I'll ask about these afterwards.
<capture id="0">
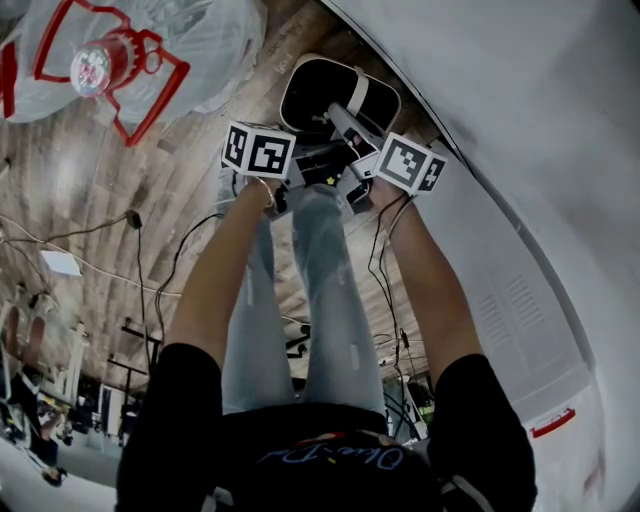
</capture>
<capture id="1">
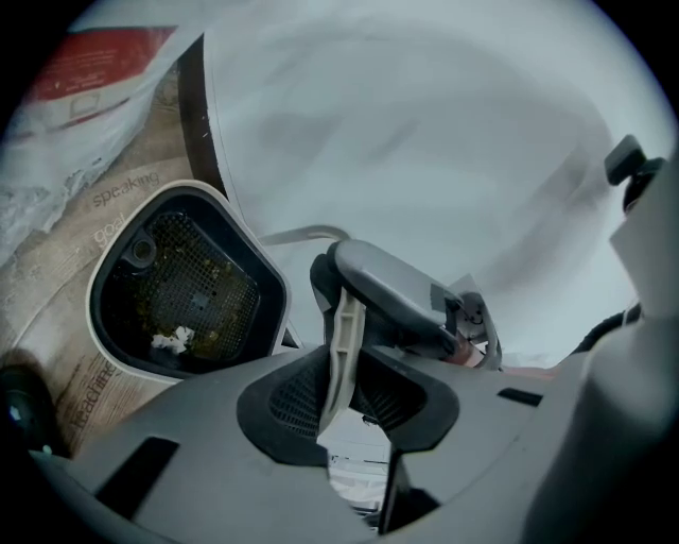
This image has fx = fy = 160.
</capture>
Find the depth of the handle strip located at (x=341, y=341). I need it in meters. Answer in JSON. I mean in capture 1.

{"answer_m": 0.095}

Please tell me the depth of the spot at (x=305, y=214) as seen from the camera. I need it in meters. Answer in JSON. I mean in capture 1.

{"answer_m": 0.248}

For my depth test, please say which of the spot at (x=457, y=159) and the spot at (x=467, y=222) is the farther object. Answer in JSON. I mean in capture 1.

{"answer": "spot at (x=467, y=222)"}

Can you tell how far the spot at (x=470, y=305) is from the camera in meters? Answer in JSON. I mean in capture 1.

{"answer_m": 0.114}

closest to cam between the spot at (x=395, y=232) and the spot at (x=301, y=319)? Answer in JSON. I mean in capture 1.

{"answer": "spot at (x=395, y=232)"}

